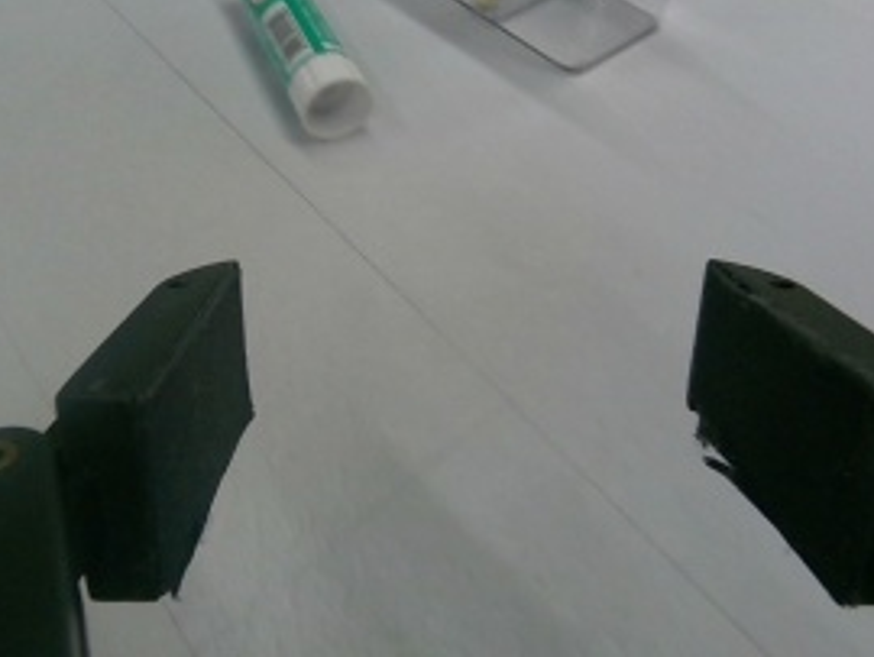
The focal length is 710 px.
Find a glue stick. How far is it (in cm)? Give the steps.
Position in the image: (318, 76)
Opposite edges: (266, 54), (326, 23)
Span in the image = sqrt((326 - 266)^2 + (54 - 23)^2) = 68 px
Physical span ≈ 2.3 cm
Depth = focal length * physical span / span in the image = 710 * 2.3 / 68 = 24.0 cm
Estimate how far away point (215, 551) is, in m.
0.159
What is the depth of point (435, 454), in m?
0.174
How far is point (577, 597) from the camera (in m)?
0.155
